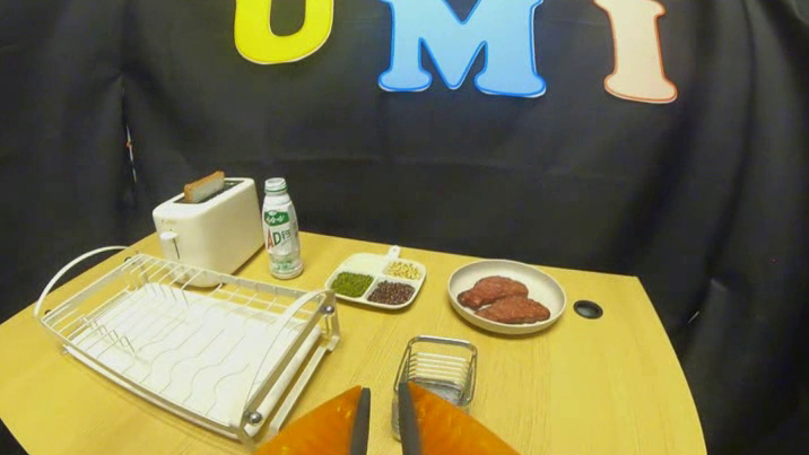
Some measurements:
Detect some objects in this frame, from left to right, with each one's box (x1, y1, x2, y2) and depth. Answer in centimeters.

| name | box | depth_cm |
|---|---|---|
| white dish rack | [34, 246, 340, 447] | 42.8 |
| white toaster | [153, 177, 264, 287] | 58.7 |
| white green bottle | [262, 177, 303, 279] | 58.6 |
| white divided plate | [324, 246, 427, 310] | 66.7 |
| white divided plate | [449, 260, 567, 335] | 58.7 |
| reddish brown food piece | [456, 275, 528, 309] | 57.6 |
| reddish brown food piece | [477, 296, 550, 324] | 52.3 |

